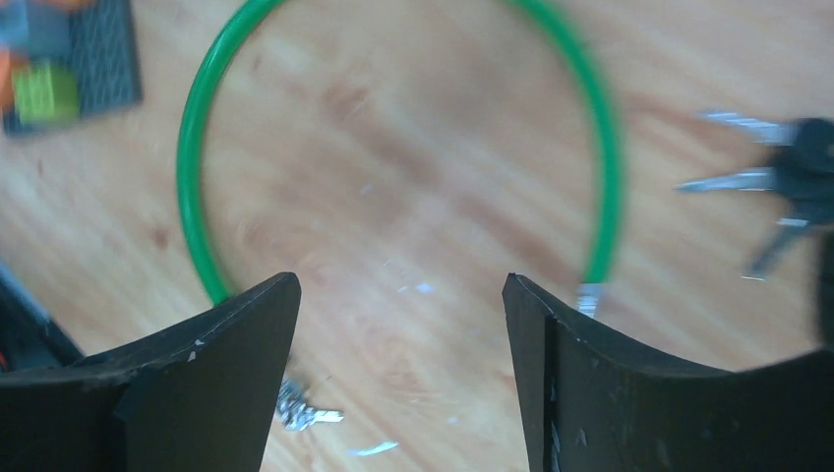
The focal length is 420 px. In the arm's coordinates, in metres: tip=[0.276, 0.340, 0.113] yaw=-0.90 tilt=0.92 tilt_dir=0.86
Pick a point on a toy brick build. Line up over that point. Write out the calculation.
Toy brick build: at (68, 41)
Where the gripper would land: (446, 268)
Gap right in the picture ≈ -0.277 m
Gap up in the picture ≈ 0.165 m
Picture right, in the arm's axes = (cos(yaw), sin(yaw)) = (cos(-0.90), sin(-0.90)) = (0.622, -0.783)
Picture up, in the arm's axes = (-sin(yaw), cos(yaw)) = (0.783, 0.622)
Move = gap right × picture right + gap up × picture up = -0.277 × (0.622, -0.783) + 0.165 × (0.783, 0.622) = (-0.043, 0.320) m
Goal = tip + move = (0.276, 0.340) + (-0.043, 0.320) = (0.233, 0.660) m
Length of the move = √((-0.043)² + 0.320²) = 0.323 m
Lined up already (within 0.02 m)? 0.323 ≥ 0.02, so no
